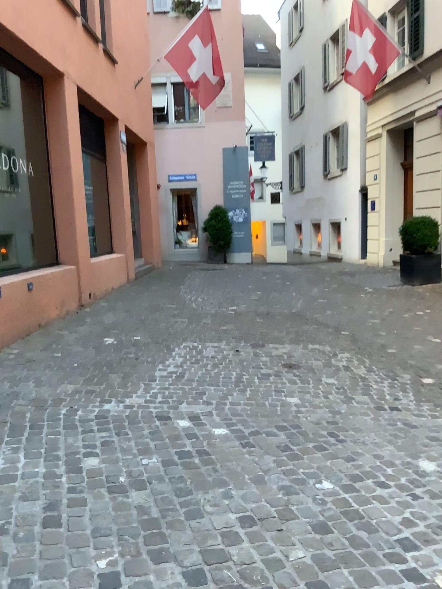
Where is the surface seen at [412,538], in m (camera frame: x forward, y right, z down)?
(2.09, 0.82, 1.07)

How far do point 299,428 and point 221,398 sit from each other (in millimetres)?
709

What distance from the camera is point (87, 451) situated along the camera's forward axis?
2.70 m

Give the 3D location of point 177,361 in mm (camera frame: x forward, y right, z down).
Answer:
(4543, -396, 678)

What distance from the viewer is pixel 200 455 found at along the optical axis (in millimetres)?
2746

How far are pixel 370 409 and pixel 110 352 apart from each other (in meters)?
2.45

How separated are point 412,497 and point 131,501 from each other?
1.37 meters

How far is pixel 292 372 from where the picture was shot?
435cm

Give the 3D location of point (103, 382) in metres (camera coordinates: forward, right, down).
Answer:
(3.87, -0.92, 0.74)

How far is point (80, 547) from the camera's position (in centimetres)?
190

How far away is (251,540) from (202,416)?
1.33 meters

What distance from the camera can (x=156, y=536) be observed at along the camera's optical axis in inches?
79.1

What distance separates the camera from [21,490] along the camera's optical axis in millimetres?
2270

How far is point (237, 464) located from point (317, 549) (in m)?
0.75

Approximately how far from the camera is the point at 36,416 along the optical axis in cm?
314

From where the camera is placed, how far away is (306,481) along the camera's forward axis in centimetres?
252

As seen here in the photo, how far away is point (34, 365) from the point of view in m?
4.21
